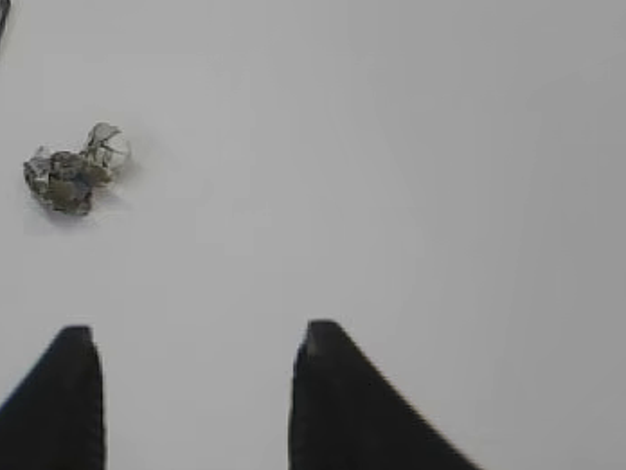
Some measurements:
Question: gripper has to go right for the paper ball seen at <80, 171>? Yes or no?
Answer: no

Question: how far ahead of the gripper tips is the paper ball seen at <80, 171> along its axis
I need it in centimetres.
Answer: 25.7

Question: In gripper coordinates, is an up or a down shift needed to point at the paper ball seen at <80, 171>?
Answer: down

